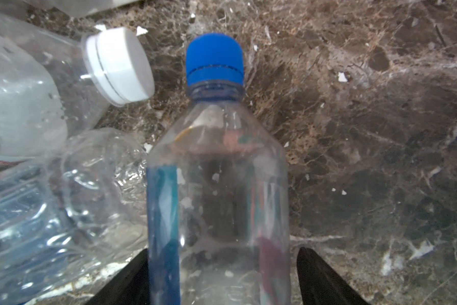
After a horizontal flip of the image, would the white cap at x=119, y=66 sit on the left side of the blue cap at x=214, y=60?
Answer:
no
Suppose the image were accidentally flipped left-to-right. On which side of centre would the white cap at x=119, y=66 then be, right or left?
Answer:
right
